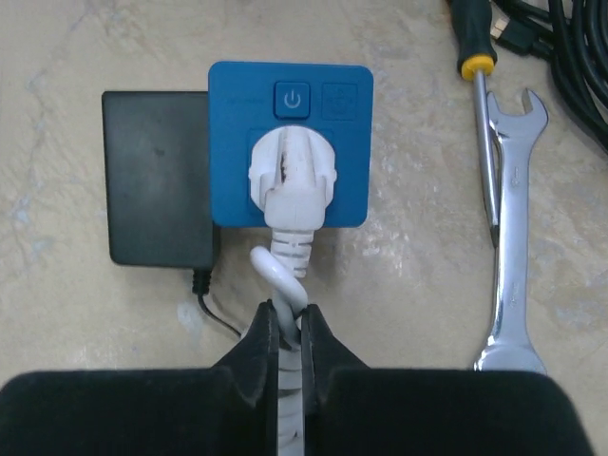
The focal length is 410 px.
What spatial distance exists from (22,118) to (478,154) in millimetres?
264

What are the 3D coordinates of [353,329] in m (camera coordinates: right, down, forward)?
(0.023, 0.048, 0.194)

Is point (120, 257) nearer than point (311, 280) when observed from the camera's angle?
Yes

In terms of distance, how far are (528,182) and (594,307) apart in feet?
0.224

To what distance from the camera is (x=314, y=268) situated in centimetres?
20.5

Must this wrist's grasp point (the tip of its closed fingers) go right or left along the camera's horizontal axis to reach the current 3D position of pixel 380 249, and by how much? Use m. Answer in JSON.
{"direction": "right", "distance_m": 0.042}

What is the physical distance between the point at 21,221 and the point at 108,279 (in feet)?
0.206

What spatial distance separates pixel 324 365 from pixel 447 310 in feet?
0.424

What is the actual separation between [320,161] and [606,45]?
0.193 meters

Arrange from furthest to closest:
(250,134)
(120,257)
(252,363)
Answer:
(120,257) > (250,134) > (252,363)

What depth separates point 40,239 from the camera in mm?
214

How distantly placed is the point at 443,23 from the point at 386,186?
11.9cm

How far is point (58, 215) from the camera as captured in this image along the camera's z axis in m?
0.219

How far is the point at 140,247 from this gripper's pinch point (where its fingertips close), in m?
0.071

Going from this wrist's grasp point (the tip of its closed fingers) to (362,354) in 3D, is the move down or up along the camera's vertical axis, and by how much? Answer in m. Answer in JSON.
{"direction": "down", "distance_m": 0.030}

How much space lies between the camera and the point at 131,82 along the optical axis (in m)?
0.248

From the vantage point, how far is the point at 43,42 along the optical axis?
26.1 centimetres

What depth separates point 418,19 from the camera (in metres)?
0.259

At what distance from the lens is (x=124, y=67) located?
0.826 feet

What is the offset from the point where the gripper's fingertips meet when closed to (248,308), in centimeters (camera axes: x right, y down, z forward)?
(-2.3, 1.1, 5.1)

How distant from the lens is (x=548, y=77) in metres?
0.240

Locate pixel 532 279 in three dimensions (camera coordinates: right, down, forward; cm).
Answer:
(11.1, 2.5, 20.0)

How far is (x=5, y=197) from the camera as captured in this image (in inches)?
8.80

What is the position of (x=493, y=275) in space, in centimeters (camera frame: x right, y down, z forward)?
(9.2, 2.3, 20.1)

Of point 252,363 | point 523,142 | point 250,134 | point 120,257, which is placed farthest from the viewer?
point 523,142

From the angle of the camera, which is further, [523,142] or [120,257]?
[523,142]
